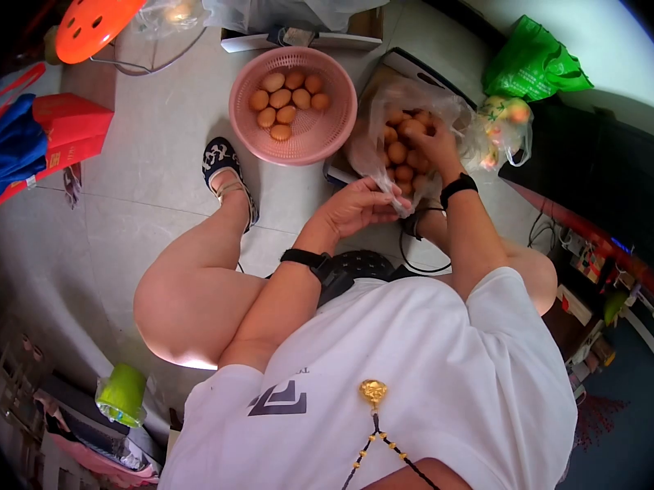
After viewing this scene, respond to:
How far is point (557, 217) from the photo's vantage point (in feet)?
2.52

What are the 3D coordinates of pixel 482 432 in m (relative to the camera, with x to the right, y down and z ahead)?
(0.102, 0.122, 0.106)

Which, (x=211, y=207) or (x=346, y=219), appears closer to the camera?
(x=346, y=219)

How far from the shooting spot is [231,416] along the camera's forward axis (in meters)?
0.16

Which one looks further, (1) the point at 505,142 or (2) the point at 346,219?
(1) the point at 505,142

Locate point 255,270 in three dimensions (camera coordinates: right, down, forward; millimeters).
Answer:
(-198, 69, 679)

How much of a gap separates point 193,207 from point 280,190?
0.25 metres

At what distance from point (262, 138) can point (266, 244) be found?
0.28 meters

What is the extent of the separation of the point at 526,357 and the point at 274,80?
62.6 cm

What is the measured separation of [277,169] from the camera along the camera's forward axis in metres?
0.61

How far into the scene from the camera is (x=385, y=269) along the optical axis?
688 mm

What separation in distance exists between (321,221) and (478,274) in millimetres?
246

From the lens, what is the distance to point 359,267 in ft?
2.19

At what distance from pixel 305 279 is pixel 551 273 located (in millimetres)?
425

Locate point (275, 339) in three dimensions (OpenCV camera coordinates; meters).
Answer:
(-0.060, 0.108, 0.269)

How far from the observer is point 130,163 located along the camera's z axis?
1.627 ft

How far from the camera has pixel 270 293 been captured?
316mm

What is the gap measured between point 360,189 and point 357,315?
232mm

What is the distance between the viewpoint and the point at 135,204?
558 mm

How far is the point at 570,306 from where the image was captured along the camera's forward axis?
0.73 m
